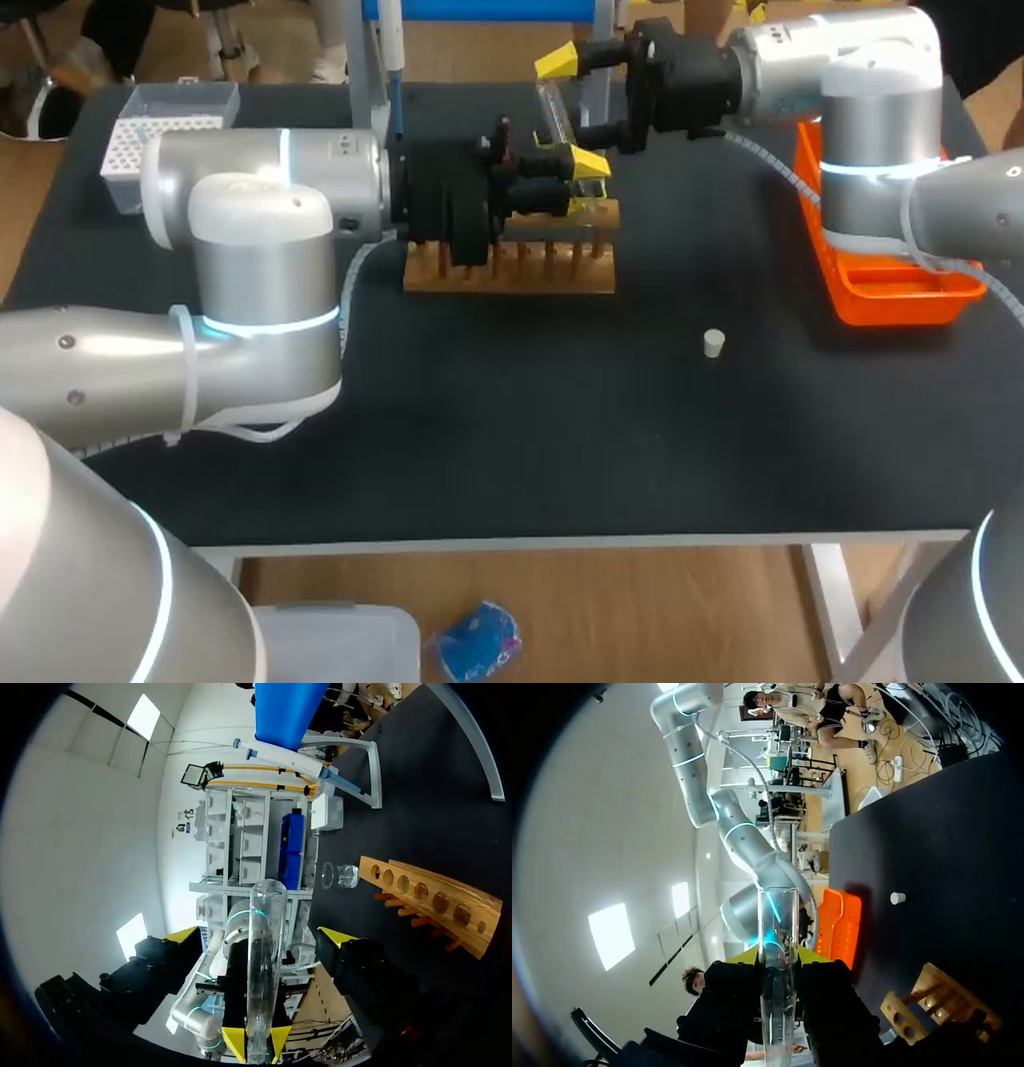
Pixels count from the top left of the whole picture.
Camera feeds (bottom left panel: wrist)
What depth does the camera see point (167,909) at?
257.2 cm
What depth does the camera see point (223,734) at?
197.6 cm
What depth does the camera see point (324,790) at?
52.3 cm
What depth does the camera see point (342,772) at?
42.6 cm
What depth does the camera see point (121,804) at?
137.3 cm
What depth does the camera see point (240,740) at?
21.0 cm
